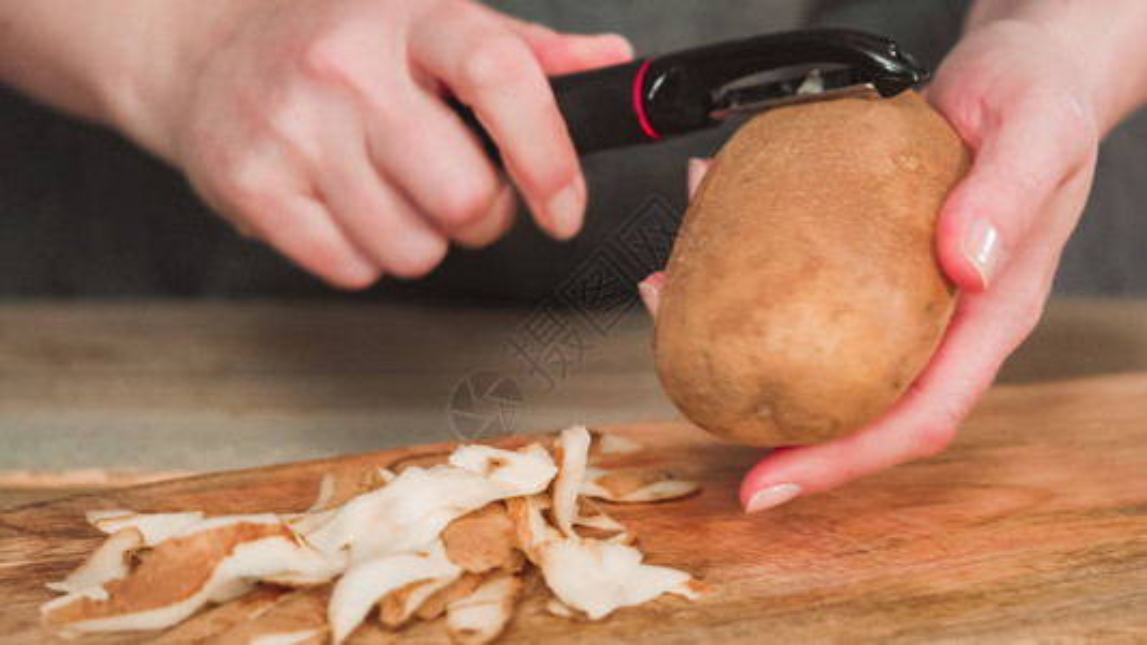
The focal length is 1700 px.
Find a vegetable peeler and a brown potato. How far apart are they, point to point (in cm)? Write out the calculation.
Vegetable peeler: pixel (721, 87), depth ≈ 48.3 cm
Brown potato: pixel (810, 269), depth ≈ 41.3 cm
Gap across the image ≈ 5.6 cm
Depth gap = 48.3 - 41.3 = 7.0 cm
Total distance = √(gap across the image² + depth gap²) = √(5.6² + 7.0²) = 9.0 cm
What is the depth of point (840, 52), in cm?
45.5
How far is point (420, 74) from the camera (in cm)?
54.4
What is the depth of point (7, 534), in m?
0.46
